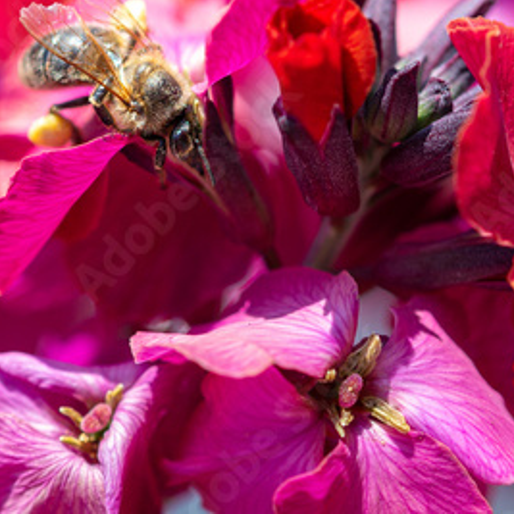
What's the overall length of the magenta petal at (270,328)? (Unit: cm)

1.3 centimetres

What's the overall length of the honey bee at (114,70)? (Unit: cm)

1.5 centimetres

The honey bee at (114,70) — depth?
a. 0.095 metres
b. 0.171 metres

a. 0.095 metres

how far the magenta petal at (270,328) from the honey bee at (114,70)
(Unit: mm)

20 millimetres

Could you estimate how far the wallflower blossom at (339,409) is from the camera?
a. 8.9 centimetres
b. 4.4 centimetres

a. 8.9 centimetres

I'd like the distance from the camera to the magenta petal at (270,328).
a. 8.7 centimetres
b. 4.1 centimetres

a. 8.7 centimetres

